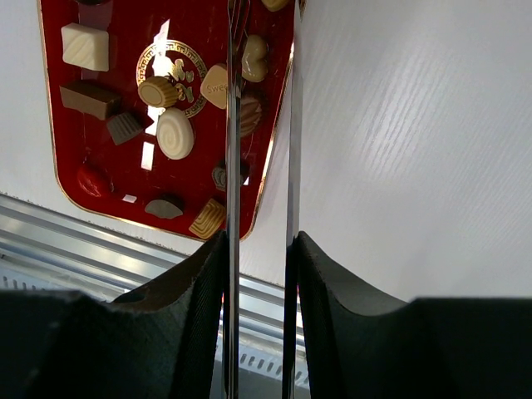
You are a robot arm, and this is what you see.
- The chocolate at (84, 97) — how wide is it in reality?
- ~2.1 centimetres
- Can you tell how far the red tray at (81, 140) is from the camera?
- ~26.4 centimetres
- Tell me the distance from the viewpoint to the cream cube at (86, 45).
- ~21.6 centimetres
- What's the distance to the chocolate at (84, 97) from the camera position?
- ~22.7 centimetres
